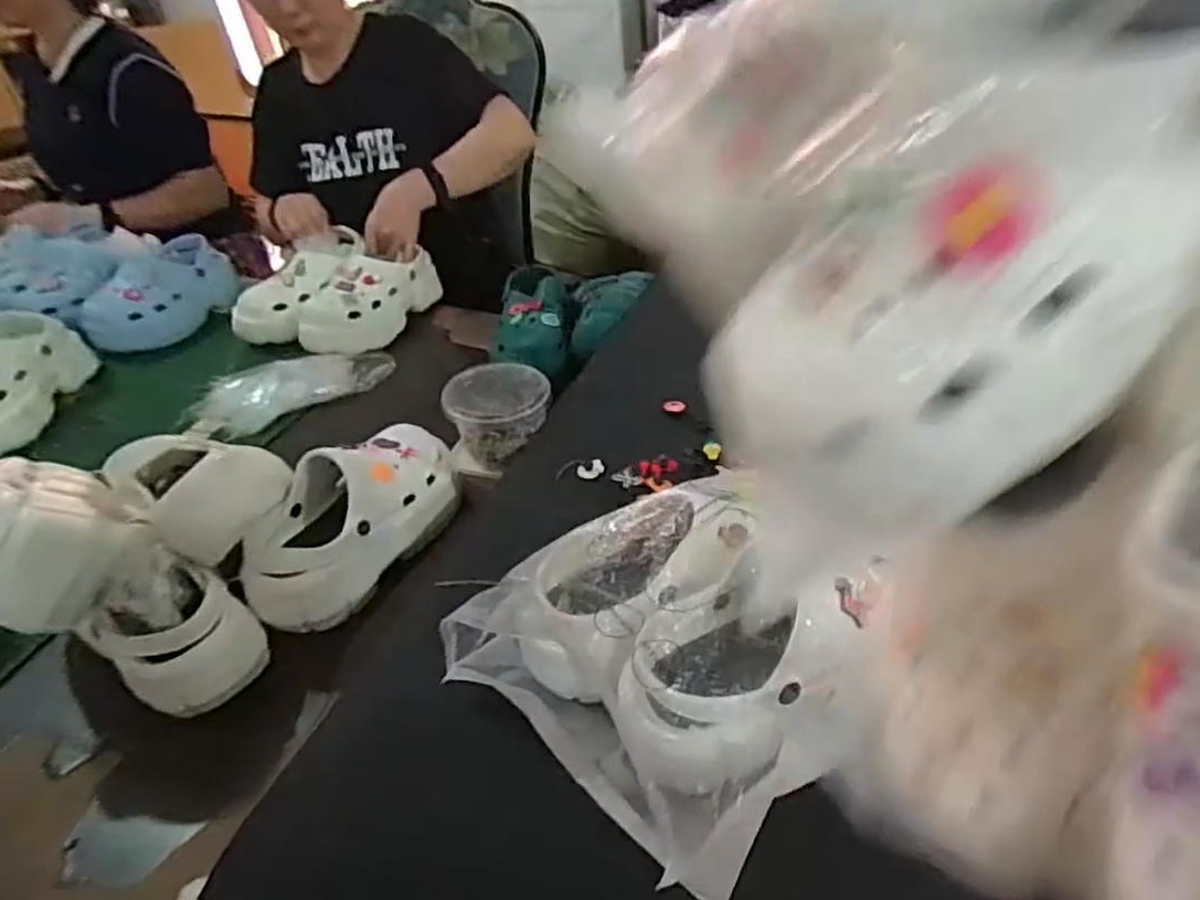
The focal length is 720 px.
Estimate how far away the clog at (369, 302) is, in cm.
116.8
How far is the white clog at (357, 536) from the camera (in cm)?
75.7
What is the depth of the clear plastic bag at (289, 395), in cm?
103.9
